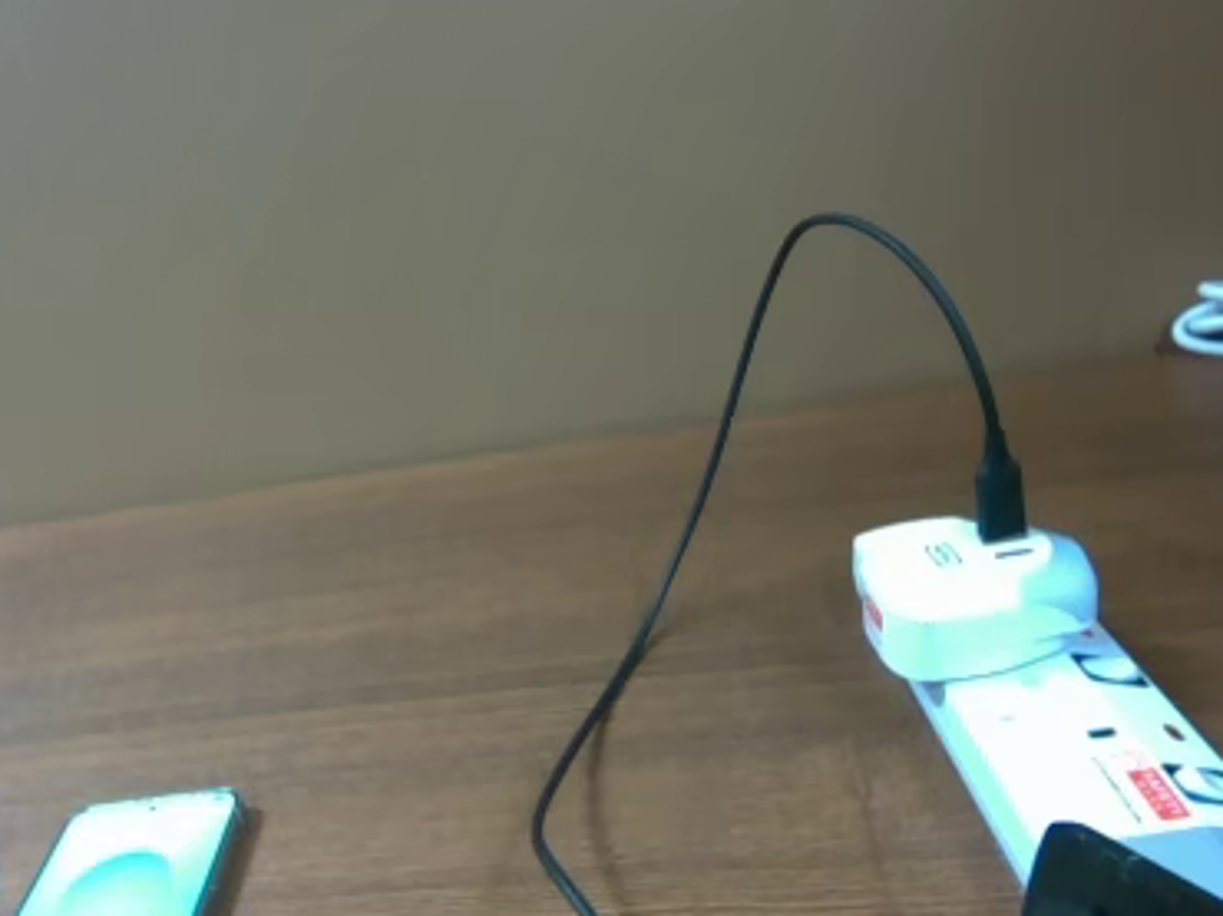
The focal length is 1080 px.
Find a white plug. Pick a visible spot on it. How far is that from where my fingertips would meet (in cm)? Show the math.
Where the fingertips would meet: at (506, 874), depth ~ 9.5 cm
White plug: at (976, 610), depth ~ 33.2 cm
Ahead = object depth - fingertip depth = 33.2 - 9.5 = 23.7 cm
Right of the fingertips ~ 14.6 cm
Down from the fingertips ~ 0.5 cm
Distance = sqrt(ahead**2 + right**2 + down**2) = sqrt(23.7**2 + 14.6**2 + 0.5**2) = 27.8 cm
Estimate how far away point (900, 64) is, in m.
0.54
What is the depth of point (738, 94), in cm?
55.1
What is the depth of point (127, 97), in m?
0.56
